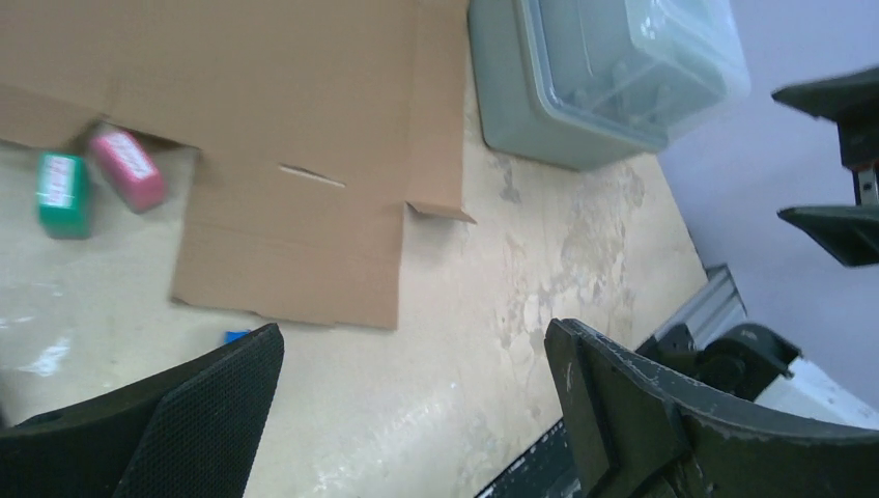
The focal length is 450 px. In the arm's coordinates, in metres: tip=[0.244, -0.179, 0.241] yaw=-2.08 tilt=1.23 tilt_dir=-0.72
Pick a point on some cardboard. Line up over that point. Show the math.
Cardboard: pixel (309, 88)
Where the gripper would land: (274, 369)
Offset right in the image ≈ -0.002 m
Offset up in the image ≈ 0.250 m
Image right, in the arm's axes = (cos(yaw), sin(yaw)) = (cos(-2.08), sin(-2.08)) = (-0.487, -0.873)
Image up, in the arm's axes = (-sin(yaw), cos(yaw)) = (0.873, -0.487)
Move = offset right × image right + offset up × image up = -0.002 × (-0.487, -0.873) + 0.250 × (0.873, -0.487) = (0.219, -0.120) m
Goal = tip + move = (0.244, -0.179) + (0.219, -0.120) = (0.463, -0.299) m
Length of the move = √(0.219² + (-0.120)²) = 0.250 m
Already lined up (within 0.02 m)? 0.250 ≥ 0.02, so no
